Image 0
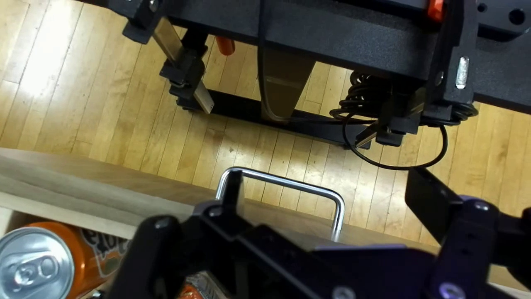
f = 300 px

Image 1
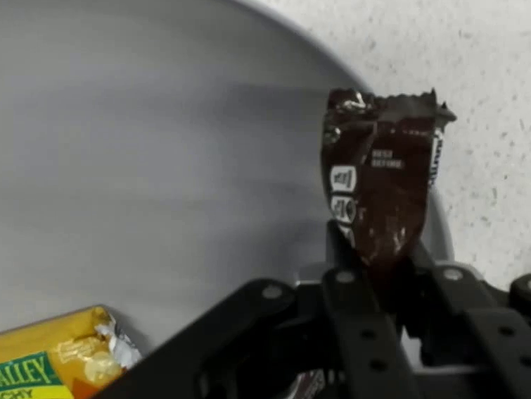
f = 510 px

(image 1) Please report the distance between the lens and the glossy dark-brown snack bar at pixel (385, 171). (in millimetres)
roughly 129 mm
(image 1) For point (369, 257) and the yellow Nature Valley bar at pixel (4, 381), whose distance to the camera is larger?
the yellow Nature Valley bar at pixel (4, 381)
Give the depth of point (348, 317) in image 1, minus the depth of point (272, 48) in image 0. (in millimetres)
-128 mm
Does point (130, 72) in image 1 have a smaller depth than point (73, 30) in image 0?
yes
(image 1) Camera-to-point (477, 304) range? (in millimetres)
roughly 111 mm
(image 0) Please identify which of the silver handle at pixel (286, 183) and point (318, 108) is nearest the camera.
the silver handle at pixel (286, 183)
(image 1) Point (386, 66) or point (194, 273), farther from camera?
point (194, 273)
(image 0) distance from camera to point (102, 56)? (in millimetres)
roughly 1021 mm
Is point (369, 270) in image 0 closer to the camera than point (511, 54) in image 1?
yes
